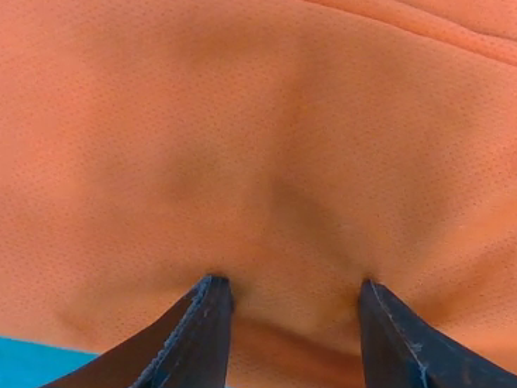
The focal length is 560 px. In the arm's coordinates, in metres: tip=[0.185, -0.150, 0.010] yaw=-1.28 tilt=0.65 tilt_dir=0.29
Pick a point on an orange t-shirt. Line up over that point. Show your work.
Orange t-shirt: at (475, 100)
Spot straight below the gripper: (293, 299)
Error right in the picture ≈ 0.045 m
Error up in the picture ≈ 0.052 m
Picture right, in the arm's axes = (cos(yaw), sin(yaw)) = (cos(-1.28), sin(-1.28)) = (0.287, -0.958)
Picture up, in the arm's axes = (-sin(yaw), cos(yaw)) = (0.958, 0.287)
Move = error right · picture right + error up · picture up = 0.045 · (0.287, -0.958) + 0.052 · (0.958, 0.287) = (0.063, -0.028) m
Target = tip + move = (0.185, -0.150) + (0.063, -0.028) = (0.248, -0.178) m
Distance to move = √(0.063² + (-0.028)²) = 0.069 m
Already lined up (within 0.02 m)? 0.069 ≥ 0.02, so no
